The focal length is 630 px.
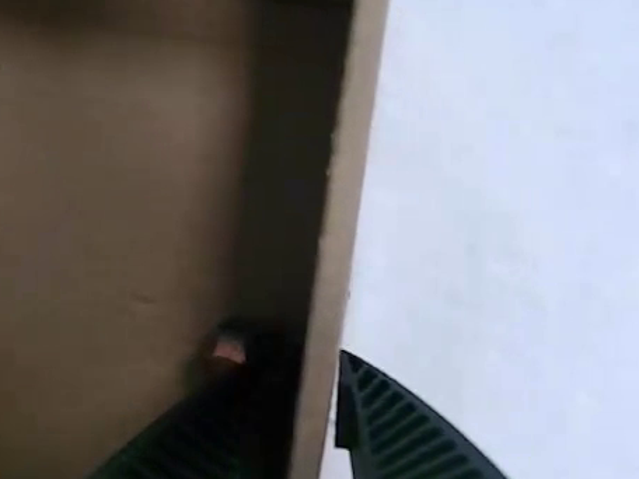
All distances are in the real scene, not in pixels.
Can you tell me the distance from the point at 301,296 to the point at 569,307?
6.0 cm

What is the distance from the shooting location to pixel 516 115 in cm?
14.0

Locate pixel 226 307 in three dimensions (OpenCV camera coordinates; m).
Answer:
(-0.021, 0.015, 0.143)

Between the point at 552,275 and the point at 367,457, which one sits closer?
the point at 367,457

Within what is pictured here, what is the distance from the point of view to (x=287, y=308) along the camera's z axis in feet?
0.47

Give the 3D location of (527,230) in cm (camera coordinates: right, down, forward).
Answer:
(4.6, -0.2, 14.0)

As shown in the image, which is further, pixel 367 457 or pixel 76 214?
pixel 76 214

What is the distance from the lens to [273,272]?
0.14m

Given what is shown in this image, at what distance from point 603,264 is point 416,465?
7.2 centimetres

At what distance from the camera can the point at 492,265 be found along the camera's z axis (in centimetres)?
14.1

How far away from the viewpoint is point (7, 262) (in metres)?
0.15

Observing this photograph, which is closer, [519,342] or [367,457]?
[367,457]

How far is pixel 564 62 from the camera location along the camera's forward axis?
0.458 ft

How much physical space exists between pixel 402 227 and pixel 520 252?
2.7cm

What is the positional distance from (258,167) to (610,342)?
0.287 ft

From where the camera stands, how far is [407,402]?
109 mm

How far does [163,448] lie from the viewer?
3.84 inches
